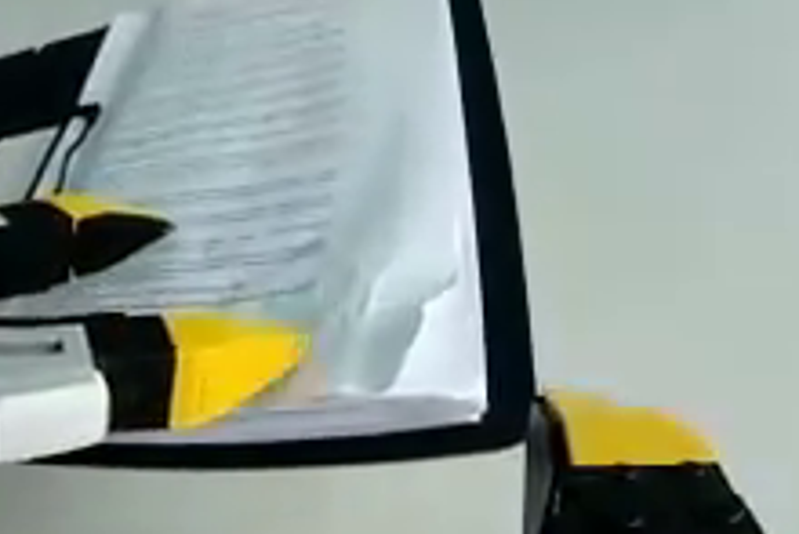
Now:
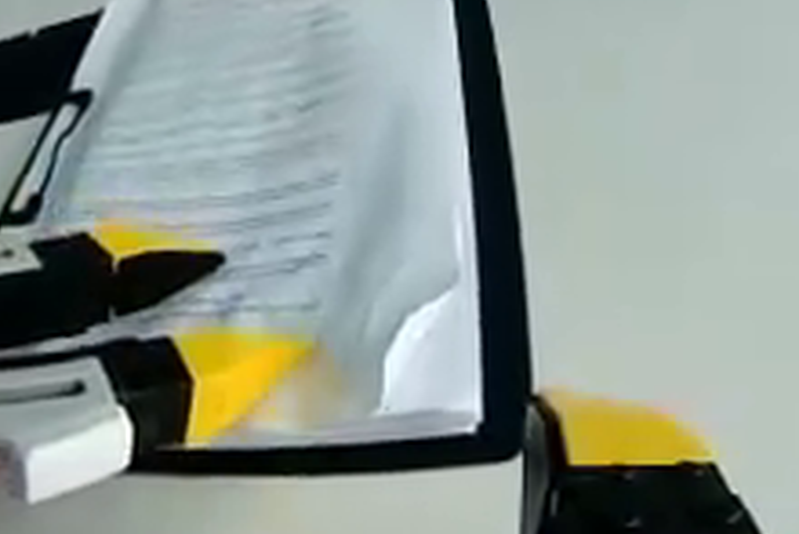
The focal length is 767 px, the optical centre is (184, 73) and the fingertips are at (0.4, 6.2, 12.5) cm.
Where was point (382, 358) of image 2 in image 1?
[380, 345]
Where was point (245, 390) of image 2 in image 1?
[237, 370]
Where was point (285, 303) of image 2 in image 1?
[282, 289]
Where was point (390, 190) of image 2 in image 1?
[387, 188]
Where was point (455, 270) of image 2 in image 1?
[454, 267]
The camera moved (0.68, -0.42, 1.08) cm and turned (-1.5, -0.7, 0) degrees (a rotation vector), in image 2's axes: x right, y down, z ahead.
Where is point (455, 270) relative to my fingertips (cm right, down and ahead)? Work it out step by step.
Same point in image 1: (454, 267)
Lens distortion: large, but it mostly cancels out here
With the camera's turn undone = (454, 267) rotated by (1.5, 0.7, 0) degrees = (463, 247)
Shift in y = 247 - 270 = -23 px
Pixels from centre = 247 - 73 = 174 px
Depth = (focal length * move down - pixels from centre * move ahead) / shift = (767 * (-0.42) - 174 * 1.08) / (-23) = (-322.14 - 187.92) / (-23) = -510.06 / (-23) = 22.2 cm
Right of the camera ≈ 8.4 cm
Down from the camera ≈ 6.1 cm
Offset = (right, down, depth) - fingertips = (8.4, 6.1, 22.2) - (0.4, 6.2, 12.5) = (8.0, -0.1, 9.7) cm
Between the fingers? no
